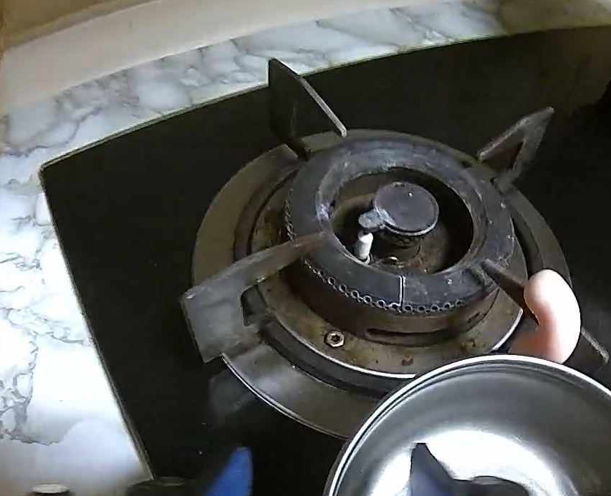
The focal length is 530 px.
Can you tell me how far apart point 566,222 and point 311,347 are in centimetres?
19.3

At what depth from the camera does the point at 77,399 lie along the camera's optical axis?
0.24 metres

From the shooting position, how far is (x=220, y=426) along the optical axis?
227 mm

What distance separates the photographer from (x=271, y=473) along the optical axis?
215 mm

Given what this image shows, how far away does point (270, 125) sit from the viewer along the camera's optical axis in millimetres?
335

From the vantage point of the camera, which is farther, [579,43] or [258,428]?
[579,43]

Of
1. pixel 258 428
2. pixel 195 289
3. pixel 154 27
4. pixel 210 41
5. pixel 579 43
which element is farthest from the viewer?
pixel 579 43

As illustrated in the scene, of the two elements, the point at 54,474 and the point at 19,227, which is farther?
the point at 19,227

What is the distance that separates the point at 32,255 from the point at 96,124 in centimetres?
12.0

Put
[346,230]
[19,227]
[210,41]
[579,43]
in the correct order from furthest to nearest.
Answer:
1. [579,43]
2. [210,41]
3. [19,227]
4. [346,230]

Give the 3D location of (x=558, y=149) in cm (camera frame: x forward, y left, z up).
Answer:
(36.5, -18.6, 7.9)

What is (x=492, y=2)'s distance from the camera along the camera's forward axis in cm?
53.6

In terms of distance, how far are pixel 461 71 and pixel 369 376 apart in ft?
0.97

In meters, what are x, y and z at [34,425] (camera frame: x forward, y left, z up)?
(0.227, 0.134, -0.082)

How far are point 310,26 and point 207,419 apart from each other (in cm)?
36.6

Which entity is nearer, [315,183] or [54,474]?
[54,474]

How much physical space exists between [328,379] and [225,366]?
0.05 metres

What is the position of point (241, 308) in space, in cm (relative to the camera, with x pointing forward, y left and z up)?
(23.6, 2.8, -2.7)

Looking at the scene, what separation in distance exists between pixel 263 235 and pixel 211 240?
28 mm

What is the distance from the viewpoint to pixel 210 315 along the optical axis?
0.21 m

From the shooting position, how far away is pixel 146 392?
0.24 meters

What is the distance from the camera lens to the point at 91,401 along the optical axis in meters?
0.24

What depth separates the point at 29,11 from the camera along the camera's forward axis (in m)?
0.34
